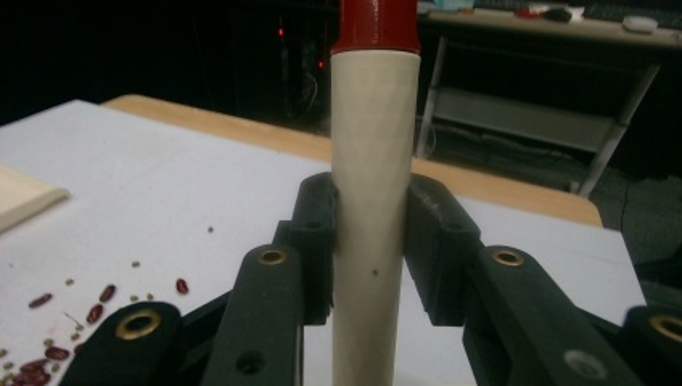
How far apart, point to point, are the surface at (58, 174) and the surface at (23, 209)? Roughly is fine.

3 inches.

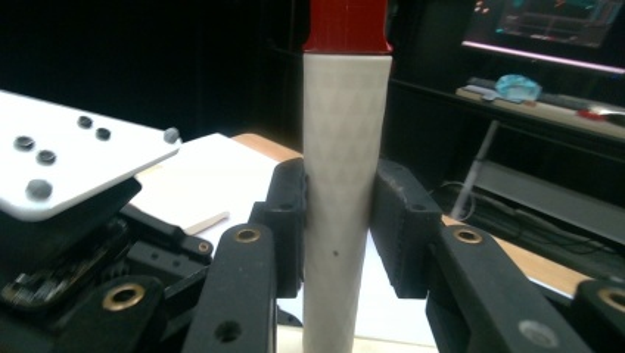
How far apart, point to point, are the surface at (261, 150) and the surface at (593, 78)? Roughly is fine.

61 inches.

